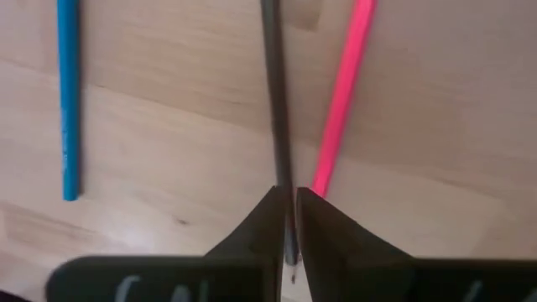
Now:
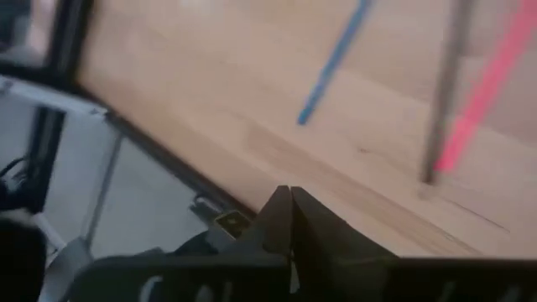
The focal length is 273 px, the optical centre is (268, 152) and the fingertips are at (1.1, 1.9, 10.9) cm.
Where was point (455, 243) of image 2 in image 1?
out of view
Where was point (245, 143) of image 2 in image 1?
[6, 230]
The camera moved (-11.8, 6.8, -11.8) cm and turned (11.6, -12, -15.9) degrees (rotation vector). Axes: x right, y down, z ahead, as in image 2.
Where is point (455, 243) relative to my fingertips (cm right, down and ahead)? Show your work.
Same point in image 1: out of view, so can't triangulate
Depth ≈ 23.4 cm
Right of the camera ≈ 16.2 cm
Down from the camera ≈ 8.0 cm
Offset = (right, down, depth) − fingertips = (16.2, 8.0, 23.4) − (1.1, 1.9, 10.9) = (15.1, 6.1, 12.5) cm
Between the fingers? no
